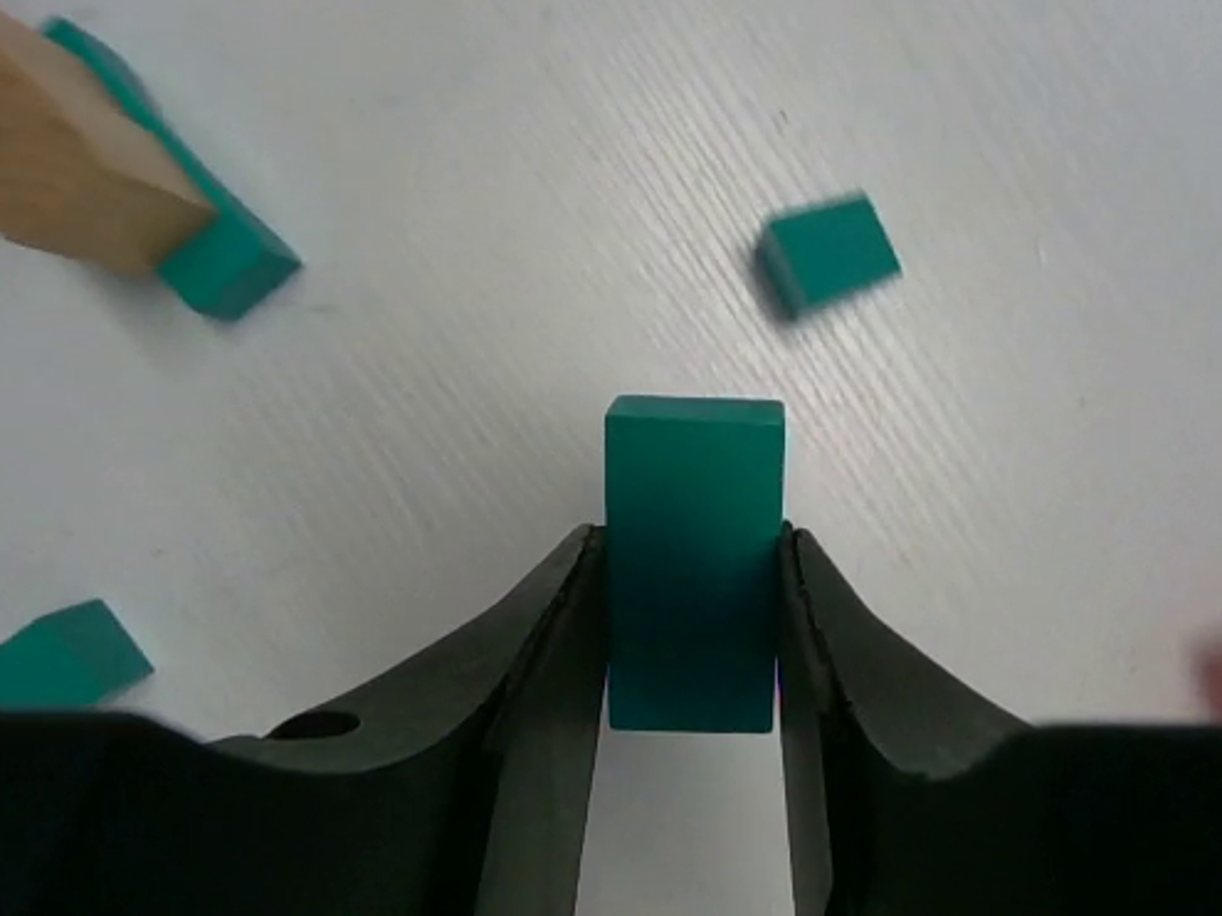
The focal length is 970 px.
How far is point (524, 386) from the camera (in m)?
0.265
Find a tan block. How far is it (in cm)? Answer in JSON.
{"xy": [70, 179], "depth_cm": 18.5}
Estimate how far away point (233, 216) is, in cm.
23.5
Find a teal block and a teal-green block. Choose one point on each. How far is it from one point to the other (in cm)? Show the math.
Teal block: pixel (694, 465), depth ≈ 13.4 cm
Teal-green block: pixel (825, 253), depth ≈ 24.8 cm
Difference in the image plane ≈ 5.9 cm
Depth difference = 24.8 − 13.4 = 11.4 cm
Distance = √(difference in the image plane² + depth difference²) = √(5.9² + 11.4²) = 12.8 cm
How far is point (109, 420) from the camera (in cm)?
25.7
